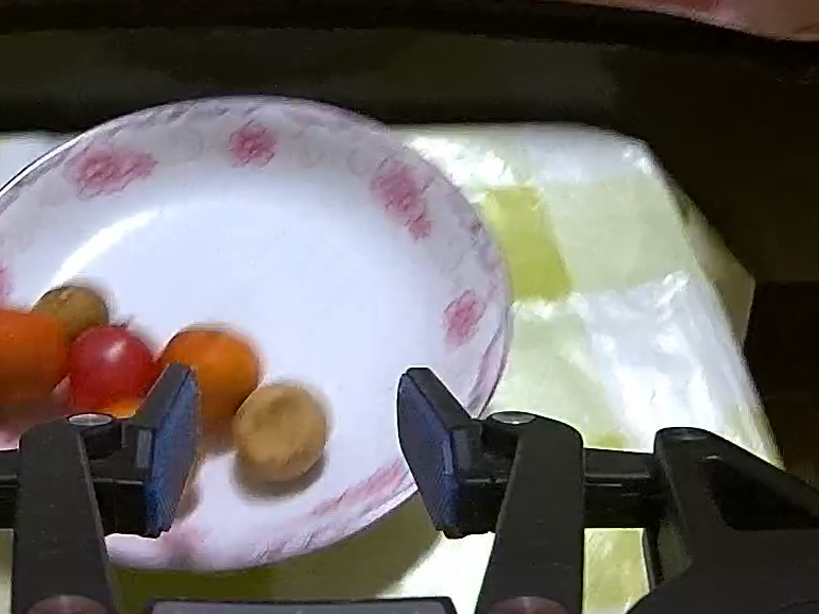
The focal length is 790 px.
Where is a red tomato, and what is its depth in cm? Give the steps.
Pixel: (114, 368)
Edge pixels: (67, 372), (157, 362)
Apparent size = sqrt((157 - 67)^2 + (372 - 362)^2) = 91 px
Physical size ≈ 2.7 cm
Depth = focal length * physical size / apparent size = 790 * 2.7 / 91 = 23.4 cm
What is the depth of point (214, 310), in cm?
26.9
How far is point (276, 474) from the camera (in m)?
0.207
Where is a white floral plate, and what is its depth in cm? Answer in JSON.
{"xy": [290, 224], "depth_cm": 29.3}
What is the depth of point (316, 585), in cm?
20.2
